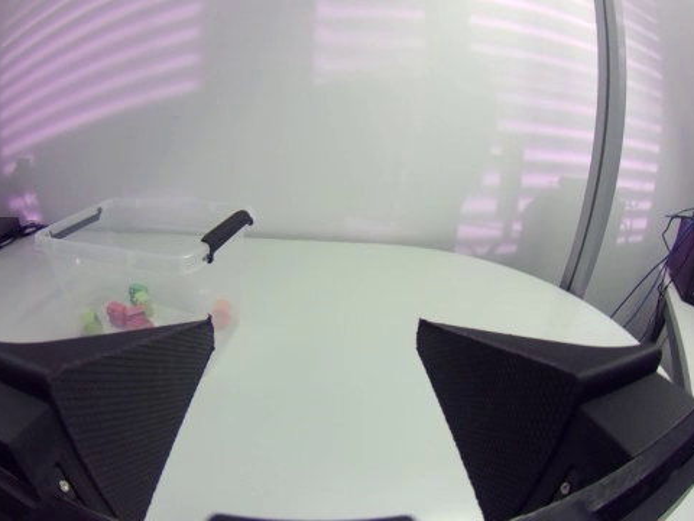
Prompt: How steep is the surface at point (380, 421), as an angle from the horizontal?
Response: roughly 0 deg

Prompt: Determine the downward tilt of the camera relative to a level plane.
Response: roughly 25 deg

